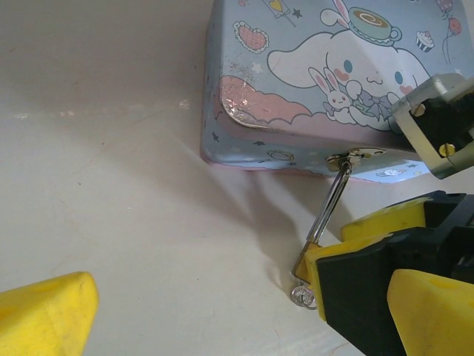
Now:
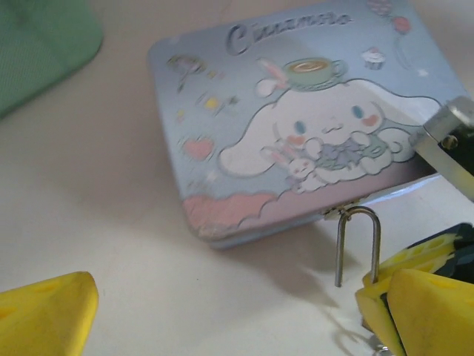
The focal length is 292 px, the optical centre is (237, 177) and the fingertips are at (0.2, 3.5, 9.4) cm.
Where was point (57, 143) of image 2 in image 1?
out of view
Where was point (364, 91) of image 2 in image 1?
[409, 64]
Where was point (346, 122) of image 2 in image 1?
[387, 81]
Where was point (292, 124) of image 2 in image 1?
[342, 60]
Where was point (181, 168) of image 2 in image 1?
[230, 47]
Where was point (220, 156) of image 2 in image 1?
[270, 55]
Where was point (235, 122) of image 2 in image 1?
[293, 33]
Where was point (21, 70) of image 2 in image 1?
out of view
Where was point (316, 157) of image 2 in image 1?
[353, 97]
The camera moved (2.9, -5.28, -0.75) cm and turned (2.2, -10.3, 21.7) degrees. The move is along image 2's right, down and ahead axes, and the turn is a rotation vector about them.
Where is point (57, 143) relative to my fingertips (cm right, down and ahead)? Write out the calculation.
Match in image 1: out of view, so can't triangulate
Depth by eye ≈ 24.0 cm
Right of the camera ≈ -15.0 cm
Down from the camera ≈ -2.8 cm
From the fingertips = (right, down, depth) − fingertips = (-15.0, -2.8, 24.0) − (0.2, 3.5, 9.4) = (-15.2, -6.3, 14.6) cm
Would the fingertips close on that exact spot? no
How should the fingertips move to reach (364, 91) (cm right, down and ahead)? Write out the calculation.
Match in image 1: (409, 64)
Lens distortion: small
With the camera's turn undone = (409, 64) rotated by (-2.2, 10.3, -21.7) degrees = (422, -7)
Disparity in y = -7 − 91 = -98 px
Pixels from centre = -7 − 177 = -184 px
Depth = (focal length × move down − pixels from centre × move ahead) / disparity = (292 × (-5.28) − (-184) × (-0.75)) / (-98) = (-1541.76 − 138) / (-98) = -1679.76 / (-98) = 17.1 cm
Right of the camera = (x − centre x) × depth / focal length = (364 − 237) × 17.1 / 292 = 7.4 cm
Down from the camera = (y − centre y) × depth / focal length = (91 − 177) × 17.1 / 292 = -5.0 cm
From the fingertips = (right, down, depth) − fingertips = (7.4, -5.0, 17.1) − (0.2, 3.5, 9.4) = (7.2, -8.5, 7.7) cm
Would the fingertips close on that exact spot? no
